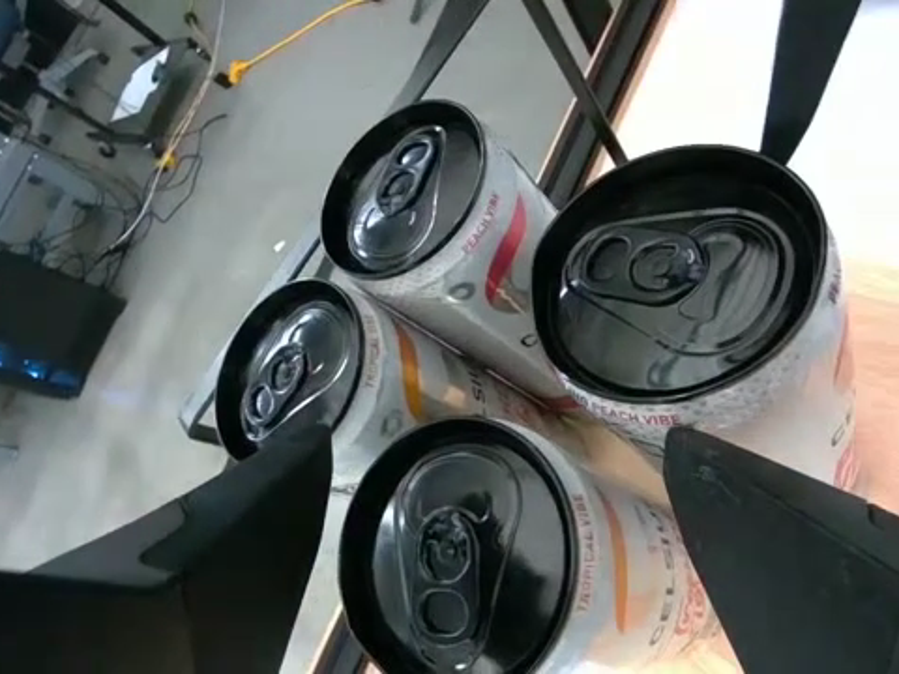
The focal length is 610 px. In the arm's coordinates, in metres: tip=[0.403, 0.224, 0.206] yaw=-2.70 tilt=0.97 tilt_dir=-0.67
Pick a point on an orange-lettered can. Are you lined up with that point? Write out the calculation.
Orange-lettered can: at (456, 545)
Spot straight below the gripper: (521, 460)
Gap right in the picture ≈ -0.015 m
Gap up in the picture ≈ -0.014 m
Picture right, in the arm's axes = (cos(yaw), sin(yaw)) = (cos(-2.70), sin(-2.70)) = (-0.904, -0.427)
Picture up, in the arm's axes = (-sin(yaw), cos(yaw)) = (0.427, -0.904)
Move = gap right × picture right + gap up × picture up = -0.015 × (-0.904, -0.427) + (-0.014) × (0.427, -0.904) = (0.008, 0.019) m
New position = tip + move = (0.403, 0.224) + (0.008, 0.019) = (0.411, 0.243) m
Length of the move = √(0.008² + 0.019²) = 0.021 m
Lined up (within 0.02 m)? 0.021 ≥ 0.02, so no
